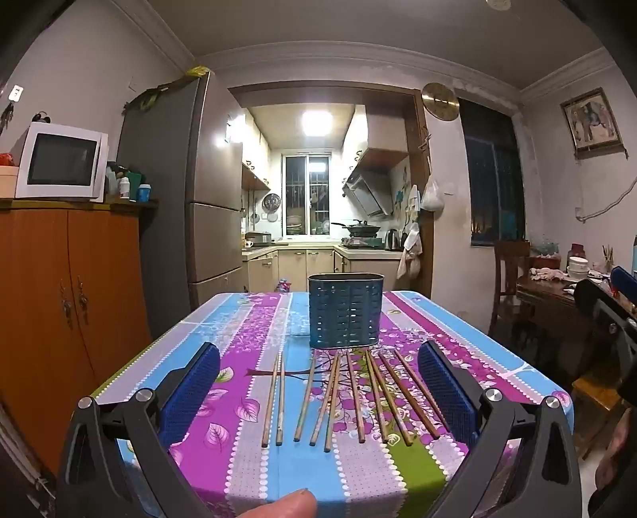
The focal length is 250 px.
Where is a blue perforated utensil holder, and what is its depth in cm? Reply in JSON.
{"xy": [346, 303], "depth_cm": 46.0}
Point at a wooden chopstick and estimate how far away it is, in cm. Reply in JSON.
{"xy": [410, 398], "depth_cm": 29.8}
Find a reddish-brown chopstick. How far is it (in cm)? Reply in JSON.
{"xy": [408, 367], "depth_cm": 37.8}
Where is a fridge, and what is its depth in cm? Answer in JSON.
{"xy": [178, 142], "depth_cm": 88.6}
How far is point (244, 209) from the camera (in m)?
3.407
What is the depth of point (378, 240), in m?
2.425
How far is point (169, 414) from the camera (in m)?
0.061
